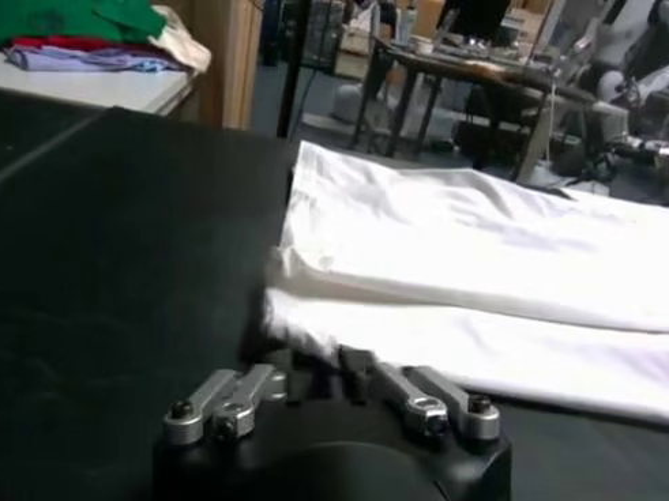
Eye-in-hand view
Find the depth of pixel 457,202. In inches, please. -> around 18.2 inches
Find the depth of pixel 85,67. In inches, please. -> around 24.7 inches
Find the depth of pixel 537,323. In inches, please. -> around 11.9 inches
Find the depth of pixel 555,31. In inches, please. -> around 254.2 inches
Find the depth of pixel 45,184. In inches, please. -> around 13.0 inches
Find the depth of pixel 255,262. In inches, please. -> around 12.1 inches
